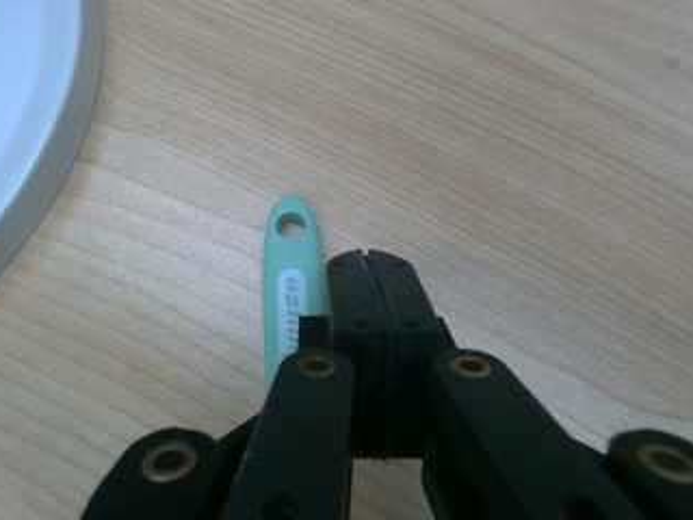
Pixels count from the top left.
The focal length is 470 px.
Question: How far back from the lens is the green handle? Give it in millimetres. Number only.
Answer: 115

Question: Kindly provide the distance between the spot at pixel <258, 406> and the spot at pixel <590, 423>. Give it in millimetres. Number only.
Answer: 78

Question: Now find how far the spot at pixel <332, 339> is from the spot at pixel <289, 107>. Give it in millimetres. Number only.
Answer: 86

